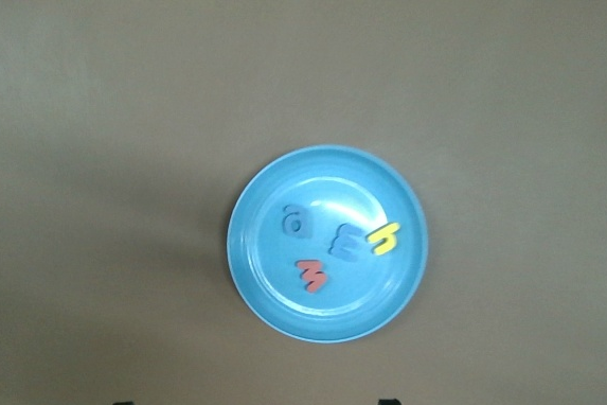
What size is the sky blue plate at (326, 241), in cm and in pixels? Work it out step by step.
Actual size ≈ 19.6 cm
Opposite edges: (227, 243), (427, 243)
Size in the image = 427 - 227 = 200 px
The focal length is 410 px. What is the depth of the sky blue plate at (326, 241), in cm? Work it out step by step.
Distance = focal length × actual size / size in the image = 410 × 19.6 / 200 = 40.2 cm
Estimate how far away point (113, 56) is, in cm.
40.8
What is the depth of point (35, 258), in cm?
44.5
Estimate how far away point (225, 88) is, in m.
0.409
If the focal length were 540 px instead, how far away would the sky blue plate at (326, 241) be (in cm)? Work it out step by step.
Distance = focal length × actual size / size in the image = 540 × 19.6 / 200 = 52.9 cm
